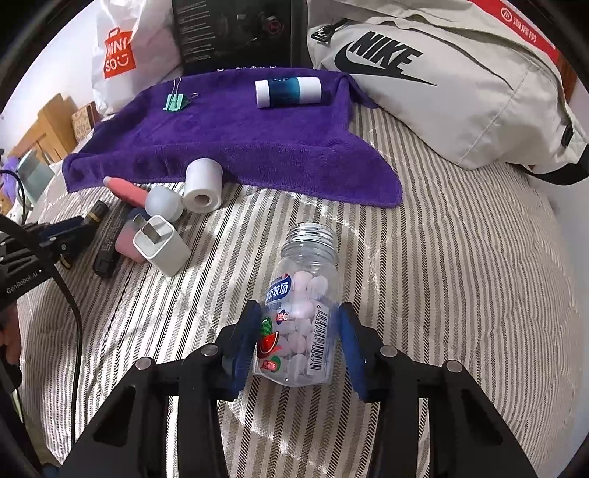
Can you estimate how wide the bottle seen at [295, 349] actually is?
approx. 3.3 centimeters
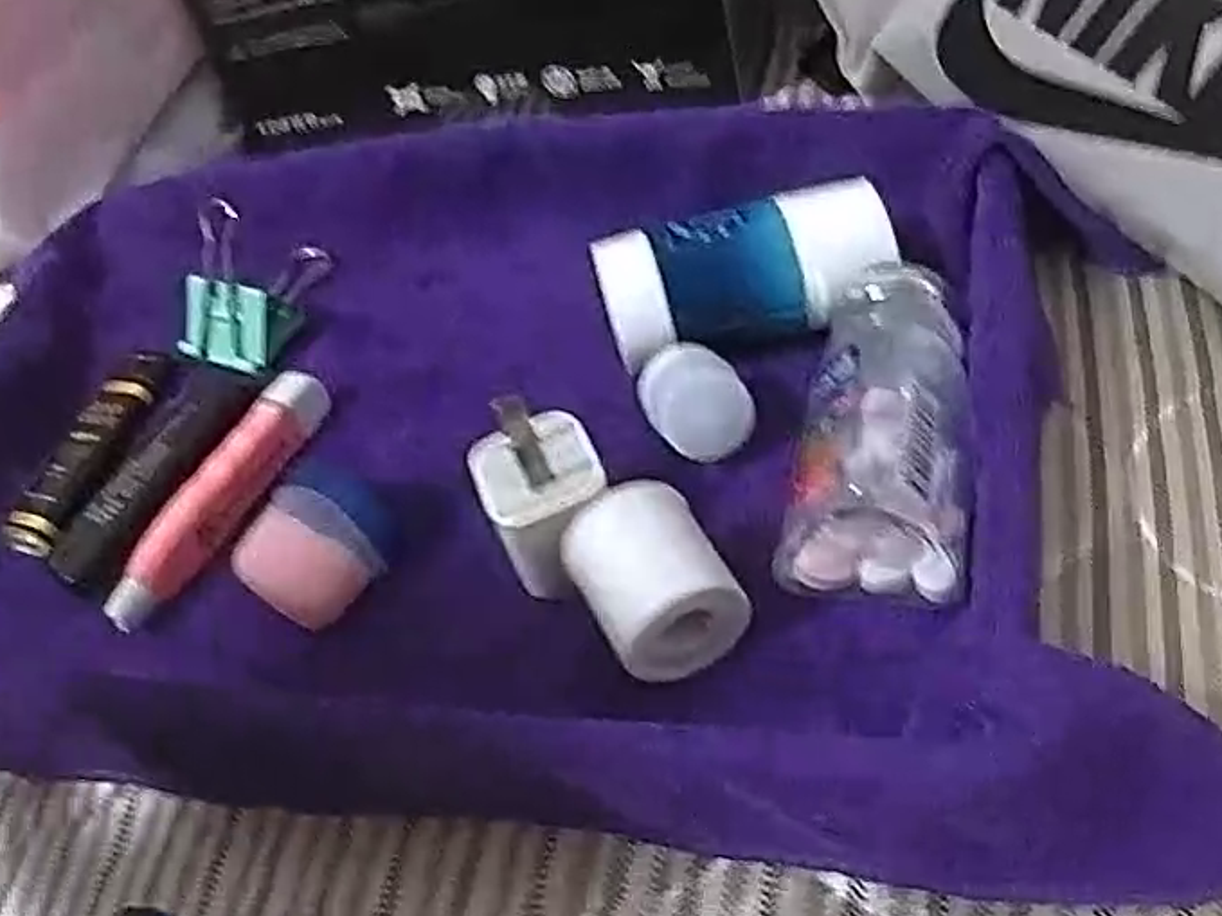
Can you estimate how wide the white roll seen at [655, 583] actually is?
approx. 2.8 centimeters
